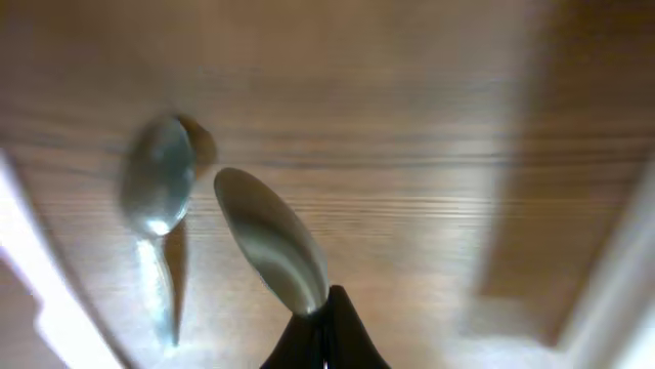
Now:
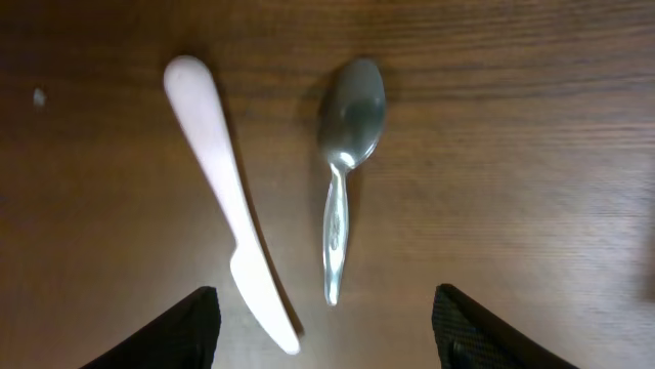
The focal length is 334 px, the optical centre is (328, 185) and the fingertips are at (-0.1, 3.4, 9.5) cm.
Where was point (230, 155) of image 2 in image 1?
[26, 211]
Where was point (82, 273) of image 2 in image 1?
out of view
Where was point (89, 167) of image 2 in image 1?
out of view
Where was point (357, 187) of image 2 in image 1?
[182, 244]
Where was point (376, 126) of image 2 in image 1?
[185, 189]
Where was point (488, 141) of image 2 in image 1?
[311, 206]
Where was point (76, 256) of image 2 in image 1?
out of view
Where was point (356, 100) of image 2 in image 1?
[163, 163]
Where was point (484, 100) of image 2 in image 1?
[304, 168]
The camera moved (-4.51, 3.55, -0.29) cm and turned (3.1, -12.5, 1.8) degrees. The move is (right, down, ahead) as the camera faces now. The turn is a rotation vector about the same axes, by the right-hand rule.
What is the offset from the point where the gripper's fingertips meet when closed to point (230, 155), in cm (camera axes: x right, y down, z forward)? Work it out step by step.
Same point in image 1: (26, 211)
Lens distortion: small
Corrected for the turn = (26, 211) rotated by (-3.1, 12.5, -1.8) degrees = (138, 231)
Shift in x = 138 - 230 = -92 px
Pixels from centre = 138 - 328 = -190 px
Depth = (focal length × move right - pixels from centre × move ahead) / shift = (334 × (-4.51) - (-190) × (-0.29)) / (-92) = (-1506.34 - 55.1) / (-92) = -1561.44 / (-92) = 17.0 cm
Right of the camera = (x - centre x) × depth / focal length = (230 - 328) × 17.0 / 334 = -5.0 cm
Down from the camera = (y - centre y) × depth / focal length = (155 - 185) × 17.0 / 334 = -1.5 cm
From the fingertips = (right, down, depth) - fingertips = (-5.0, -1.5, 17.0) - (-0.1, 3.4, 9.5) = (-4.9, -4.9, 7.5) cm
If I closed now, would that point be between the fingertips? no
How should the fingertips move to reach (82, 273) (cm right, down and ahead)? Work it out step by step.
Same point in image 1: out of view, so can't triangulate
Depth by eye ≈ 21.7 cm
Right of the camera ≈ -16.3 cm
Down from the camera ≈ 5.8 cm
From the fingertips = (right, down, depth) - fingertips = (-16.3, 5.8, 21.7) - (-0.1, 3.4, 9.5) = (-16.2, 2.4, 12.2) cm
If I closed now, would that point be between the fingertips? no
